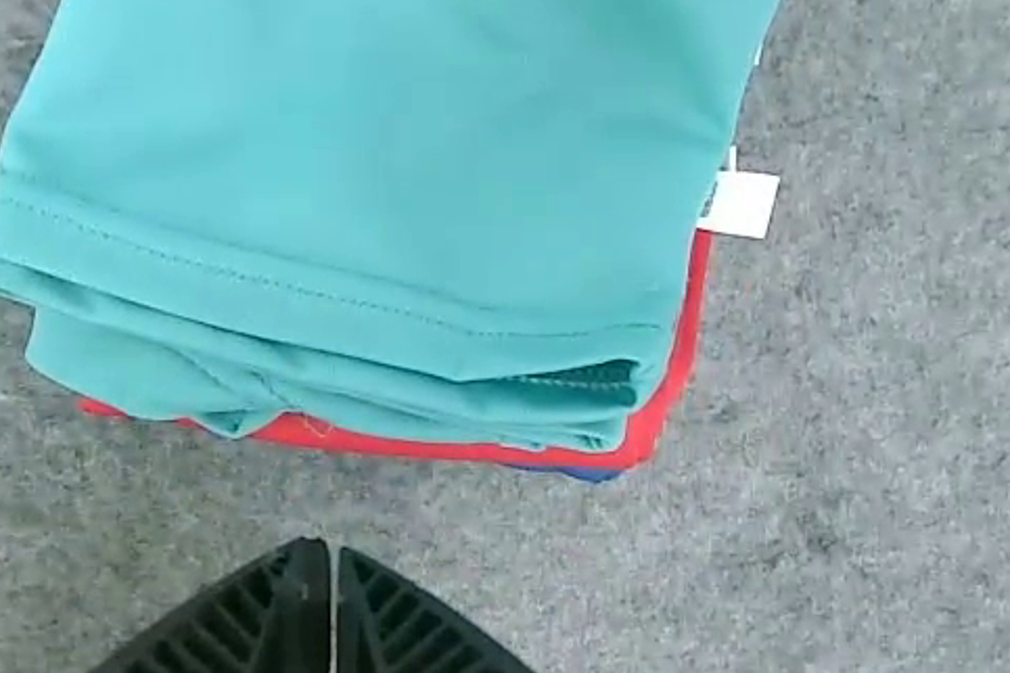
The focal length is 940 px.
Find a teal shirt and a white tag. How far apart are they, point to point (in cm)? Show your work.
Teal shirt: pixel (400, 124), depth ≈ 19.1 cm
White tag: pixel (739, 199), depth ≈ 19.3 cm
Gap across the image ≈ 7.1 cm
Depth gap = 19.3 - 19.1 = 0.2 cm
Straight-line distance = √(gap across the image² + depth gap²) = √(7.1² + 0.2²) = 7.1 cm
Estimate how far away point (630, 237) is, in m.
0.193
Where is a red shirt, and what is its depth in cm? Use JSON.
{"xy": [400, 444], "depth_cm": 22.9}
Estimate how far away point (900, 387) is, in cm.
30.4
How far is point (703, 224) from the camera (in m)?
0.198
